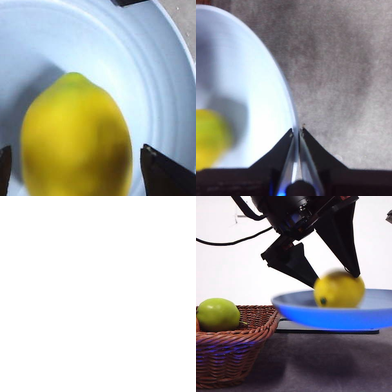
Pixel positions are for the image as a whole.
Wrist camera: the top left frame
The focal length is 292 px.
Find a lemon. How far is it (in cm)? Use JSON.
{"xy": [75, 149], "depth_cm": 13.4}
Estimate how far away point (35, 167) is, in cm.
14.0
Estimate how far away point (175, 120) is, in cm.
21.1
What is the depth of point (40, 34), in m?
0.20
